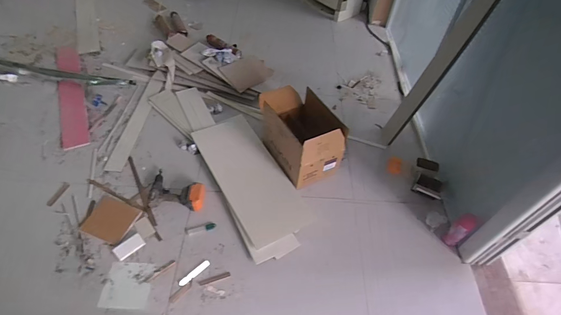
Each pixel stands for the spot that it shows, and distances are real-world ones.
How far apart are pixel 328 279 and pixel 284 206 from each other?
1.192 feet

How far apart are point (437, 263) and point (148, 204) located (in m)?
1.230

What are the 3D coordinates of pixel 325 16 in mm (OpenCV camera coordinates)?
(280, -880, 2075)

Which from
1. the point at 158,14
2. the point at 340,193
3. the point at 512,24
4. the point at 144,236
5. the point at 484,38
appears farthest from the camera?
the point at 158,14

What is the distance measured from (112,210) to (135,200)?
10.0 cm

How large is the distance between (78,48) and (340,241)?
1774mm

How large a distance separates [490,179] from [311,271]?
758 mm

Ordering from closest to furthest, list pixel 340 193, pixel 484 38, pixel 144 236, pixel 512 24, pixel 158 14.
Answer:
pixel 512 24, pixel 484 38, pixel 144 236, pixel 340 193, pixel 158 14

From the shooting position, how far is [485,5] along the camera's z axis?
107.6cm

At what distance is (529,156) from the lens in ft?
3.392

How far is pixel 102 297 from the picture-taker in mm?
1249

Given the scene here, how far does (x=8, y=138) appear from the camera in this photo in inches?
61.60

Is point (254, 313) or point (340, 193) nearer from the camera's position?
point (254, 313)

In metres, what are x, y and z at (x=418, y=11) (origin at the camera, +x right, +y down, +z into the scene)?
(0.741, -0.781, 1.789)

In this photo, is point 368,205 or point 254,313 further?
point 368,205

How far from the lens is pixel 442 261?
131.8 cm

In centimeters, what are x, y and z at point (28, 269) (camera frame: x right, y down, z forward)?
(-95.8, 42.7, 126.9)

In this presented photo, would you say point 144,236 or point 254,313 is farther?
point 144,236

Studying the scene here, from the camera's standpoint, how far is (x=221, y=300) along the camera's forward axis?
1280 millimetres

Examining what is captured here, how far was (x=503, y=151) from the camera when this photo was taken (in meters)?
1.161

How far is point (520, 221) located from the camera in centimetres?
110.6

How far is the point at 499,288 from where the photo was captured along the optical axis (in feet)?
4.295

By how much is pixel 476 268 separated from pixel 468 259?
124 mm
